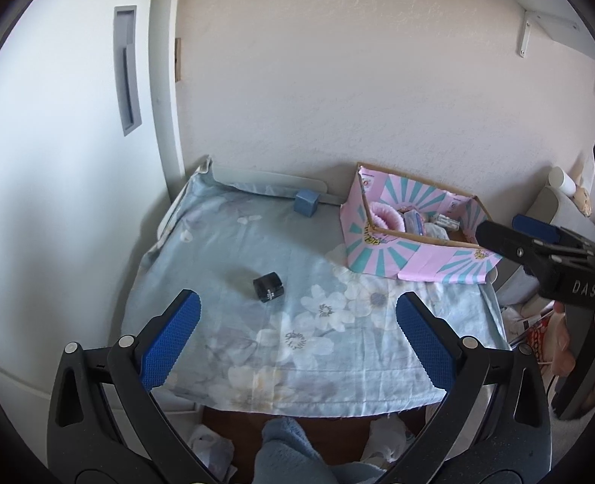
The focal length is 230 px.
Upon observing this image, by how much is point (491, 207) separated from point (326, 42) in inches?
21.48

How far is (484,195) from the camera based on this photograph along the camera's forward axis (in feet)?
1.404

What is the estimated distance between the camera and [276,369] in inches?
10.51

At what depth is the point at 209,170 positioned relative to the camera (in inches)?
17.96

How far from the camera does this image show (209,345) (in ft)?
0.890

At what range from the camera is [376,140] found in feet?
1.284

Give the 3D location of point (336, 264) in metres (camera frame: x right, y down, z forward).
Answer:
(0.067, 0.040, 0.399)

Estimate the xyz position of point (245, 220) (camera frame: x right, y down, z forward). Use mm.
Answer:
(-99, -41, 438)

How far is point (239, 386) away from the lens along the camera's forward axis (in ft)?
0.798

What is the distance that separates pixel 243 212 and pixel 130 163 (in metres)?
0.241

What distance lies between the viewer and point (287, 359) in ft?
0.915

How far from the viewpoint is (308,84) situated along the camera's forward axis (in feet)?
1.085

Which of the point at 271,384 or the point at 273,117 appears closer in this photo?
the point at 271,384

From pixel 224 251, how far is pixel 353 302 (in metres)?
0.227

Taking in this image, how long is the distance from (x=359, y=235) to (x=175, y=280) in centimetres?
30.2

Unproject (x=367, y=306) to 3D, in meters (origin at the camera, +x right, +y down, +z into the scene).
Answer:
(0.112, 0.104, 0.350)

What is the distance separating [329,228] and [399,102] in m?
0.281

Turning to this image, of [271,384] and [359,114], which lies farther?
[359,114]

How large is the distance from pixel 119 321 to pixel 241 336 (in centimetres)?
24.4

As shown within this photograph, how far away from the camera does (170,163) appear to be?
0.411m
